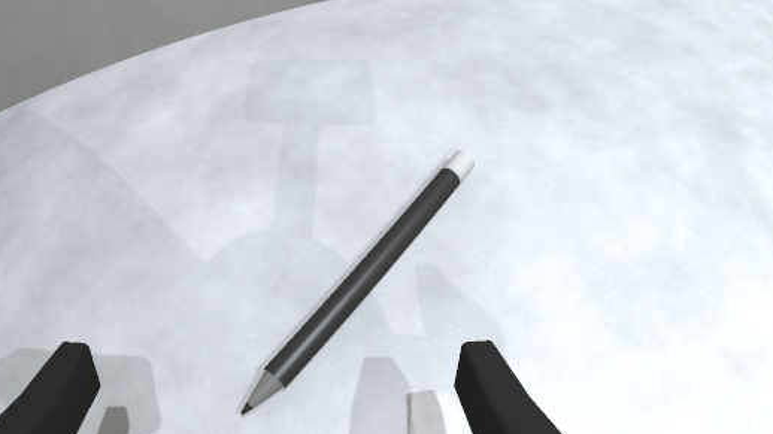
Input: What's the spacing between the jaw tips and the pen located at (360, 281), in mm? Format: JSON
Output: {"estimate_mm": 64}
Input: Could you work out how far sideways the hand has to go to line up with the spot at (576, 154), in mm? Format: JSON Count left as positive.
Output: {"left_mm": -132}
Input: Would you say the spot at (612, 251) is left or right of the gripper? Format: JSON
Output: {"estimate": "right"}
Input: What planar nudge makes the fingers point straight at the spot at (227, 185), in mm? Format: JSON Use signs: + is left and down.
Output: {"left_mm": 30, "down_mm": -8}
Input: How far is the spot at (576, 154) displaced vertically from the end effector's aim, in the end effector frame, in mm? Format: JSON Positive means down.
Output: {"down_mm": -34}
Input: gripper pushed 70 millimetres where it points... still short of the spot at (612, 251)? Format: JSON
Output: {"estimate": false}
